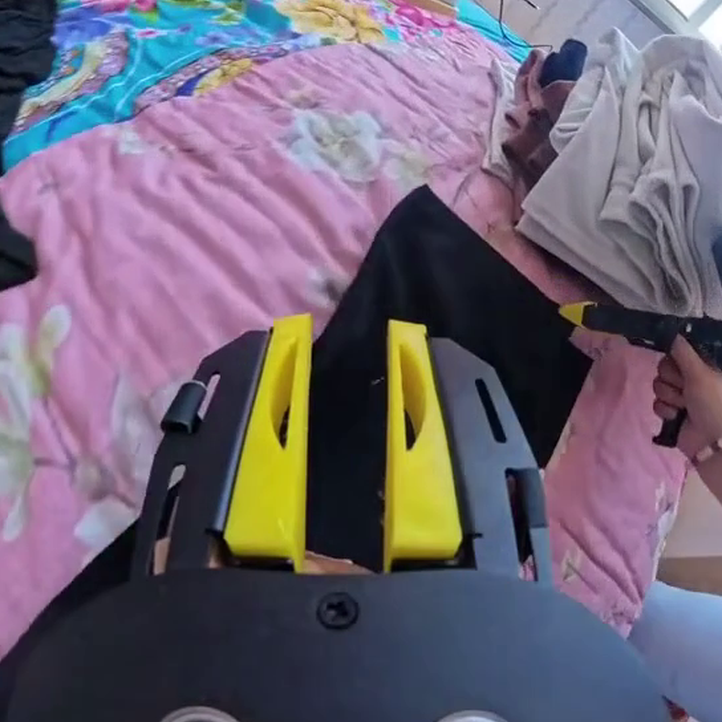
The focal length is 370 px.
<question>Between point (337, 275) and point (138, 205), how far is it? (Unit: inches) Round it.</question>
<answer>8</answer>
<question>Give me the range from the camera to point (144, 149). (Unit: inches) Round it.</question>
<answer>12</answer>
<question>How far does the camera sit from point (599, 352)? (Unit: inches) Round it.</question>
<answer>17</answer>
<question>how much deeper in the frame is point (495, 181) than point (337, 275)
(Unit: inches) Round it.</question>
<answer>5</answer>
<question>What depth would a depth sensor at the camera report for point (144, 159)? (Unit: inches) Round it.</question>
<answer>12</answer>
